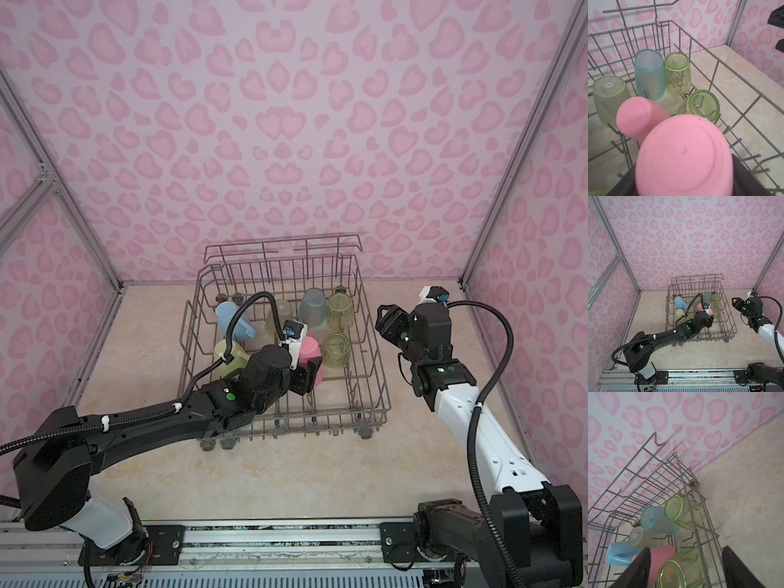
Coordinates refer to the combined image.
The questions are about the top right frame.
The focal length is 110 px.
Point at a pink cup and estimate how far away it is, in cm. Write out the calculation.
Location: (684, 156)
Edges: (638, 155), (731, 155)
Size in the image = 731 − 638 = 93 px
Real size ≈ 6.0 cm
Distance = focal length × real size ÷ size in the image = 110 × 6.0 ÷ 93 = 7.1 cm
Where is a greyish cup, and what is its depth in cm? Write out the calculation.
Location: (609, 98)
Edges: (599, 119), (618, 76)
Size in the image = √((618 − 599)² + (119 − 76)²) = 47 px
Real size ≈ 9.3 cm
Distance = focal length × real size ÷ size in the image = 110 × 9.3 ÷ 47 = 21.8 cm
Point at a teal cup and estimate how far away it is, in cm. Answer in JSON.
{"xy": [648, 74], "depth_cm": 22.7}
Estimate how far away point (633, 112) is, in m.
0.172
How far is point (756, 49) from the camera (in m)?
0.558
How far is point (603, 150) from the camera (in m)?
0.267
